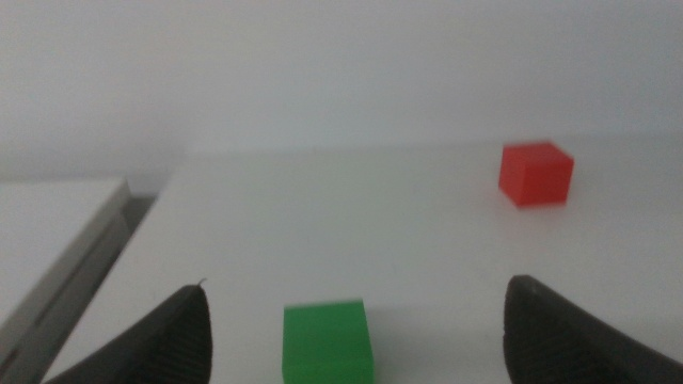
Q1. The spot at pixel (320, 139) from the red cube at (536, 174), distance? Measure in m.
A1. It's about 0.285 m.

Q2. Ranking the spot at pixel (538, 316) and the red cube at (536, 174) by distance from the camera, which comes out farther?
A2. The red cube at (536, 174) sits farther back.

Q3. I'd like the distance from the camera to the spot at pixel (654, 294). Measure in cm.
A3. Close to 36.9 cm.

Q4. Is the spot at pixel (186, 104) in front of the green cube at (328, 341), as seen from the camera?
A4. No.

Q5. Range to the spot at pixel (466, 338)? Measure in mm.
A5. Somewhere near 340 mm.

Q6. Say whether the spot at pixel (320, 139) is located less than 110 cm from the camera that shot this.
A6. Yes.

